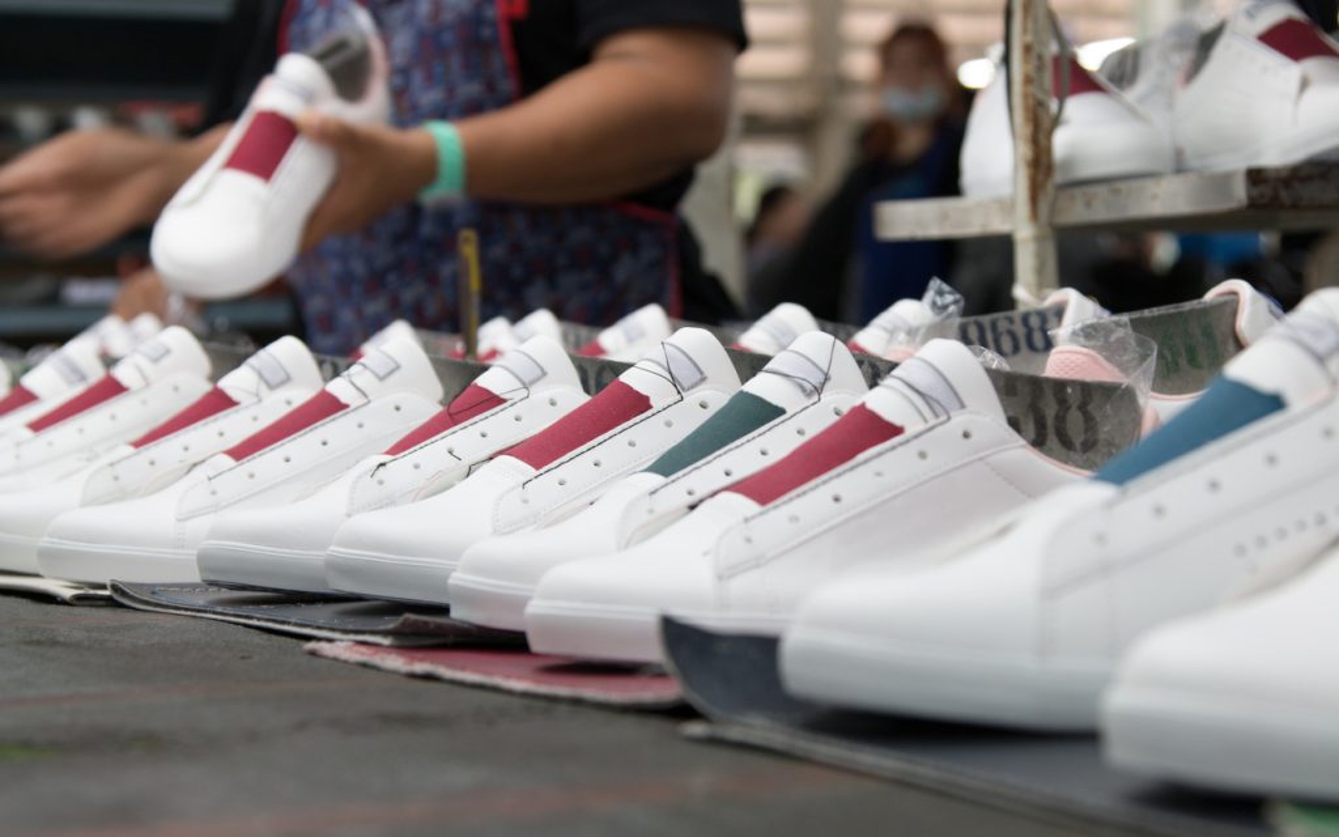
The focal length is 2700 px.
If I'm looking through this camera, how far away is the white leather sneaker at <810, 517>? 97.9 centimeters
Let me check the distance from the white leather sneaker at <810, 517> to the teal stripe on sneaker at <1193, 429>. 14.7 centimeters
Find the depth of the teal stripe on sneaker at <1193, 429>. 91.2 centimeters
